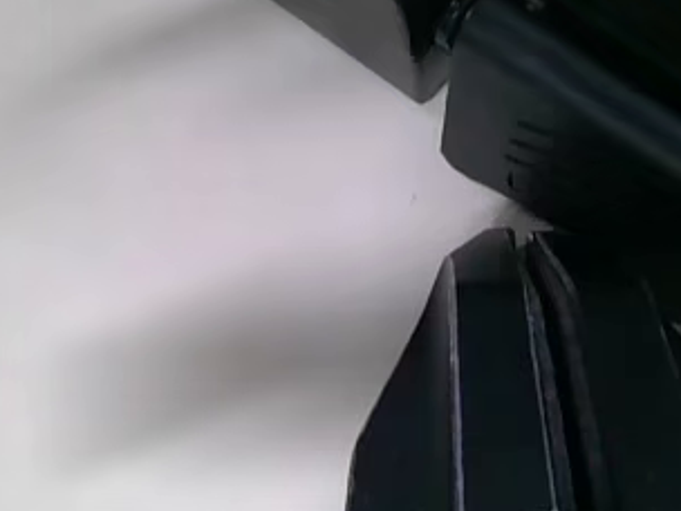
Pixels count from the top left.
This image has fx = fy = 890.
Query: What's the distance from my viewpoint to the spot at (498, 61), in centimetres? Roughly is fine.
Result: approx. 7 centimetres
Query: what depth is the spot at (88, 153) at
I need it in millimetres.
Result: approx. 120 millimetres
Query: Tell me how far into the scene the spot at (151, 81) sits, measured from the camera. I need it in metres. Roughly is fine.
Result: approx. 0.12 metres
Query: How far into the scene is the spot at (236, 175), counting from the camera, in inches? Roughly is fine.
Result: approx. 5 inches
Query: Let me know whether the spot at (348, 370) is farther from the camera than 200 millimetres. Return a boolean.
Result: false
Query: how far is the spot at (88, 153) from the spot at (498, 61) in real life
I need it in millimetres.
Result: approx. 66 millimetres
